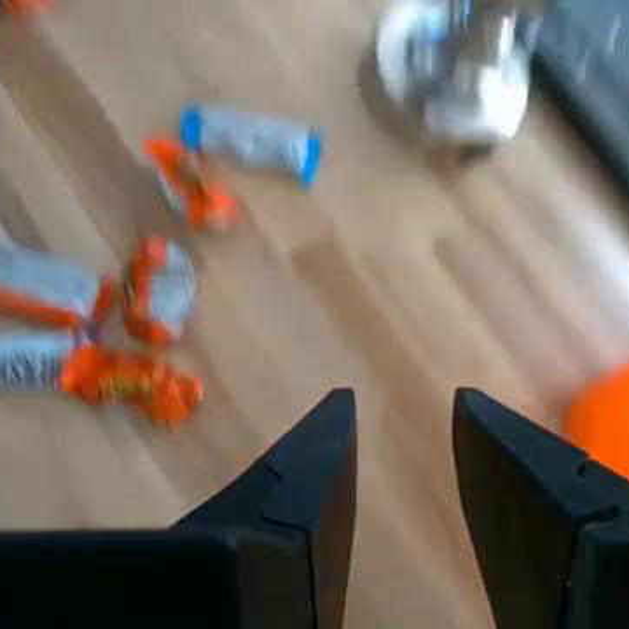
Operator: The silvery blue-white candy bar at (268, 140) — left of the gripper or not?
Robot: yes
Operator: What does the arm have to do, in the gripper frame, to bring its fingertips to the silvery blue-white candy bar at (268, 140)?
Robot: left: 2.8in, then up: 1.2in, then forward: 11.7in
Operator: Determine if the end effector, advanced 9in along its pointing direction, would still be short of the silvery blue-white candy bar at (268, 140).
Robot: yes
